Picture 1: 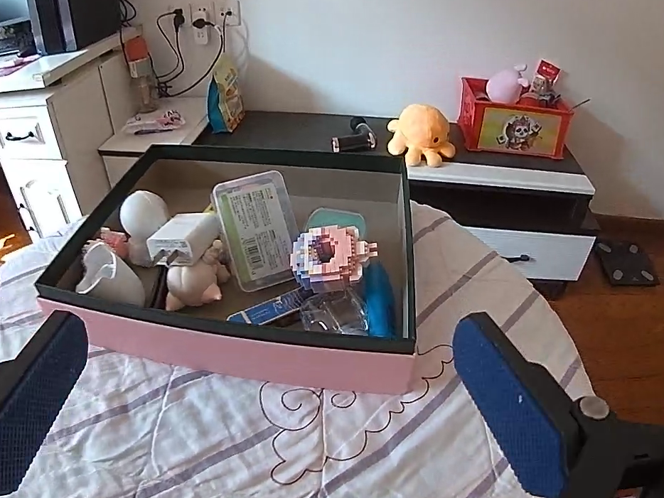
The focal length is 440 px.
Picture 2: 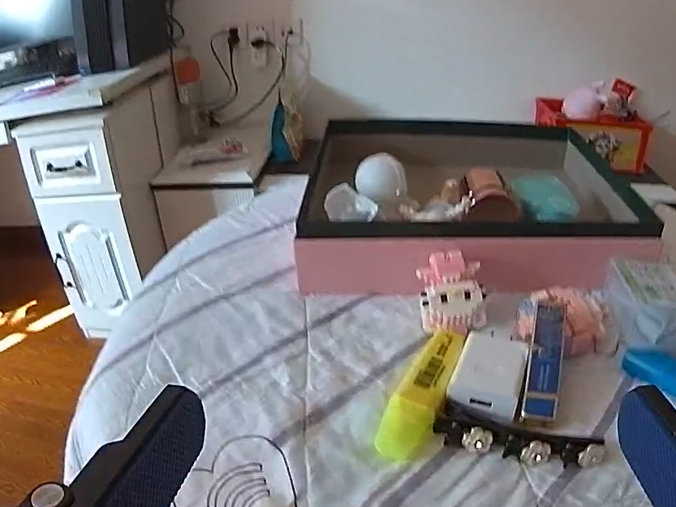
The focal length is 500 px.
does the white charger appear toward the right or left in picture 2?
right
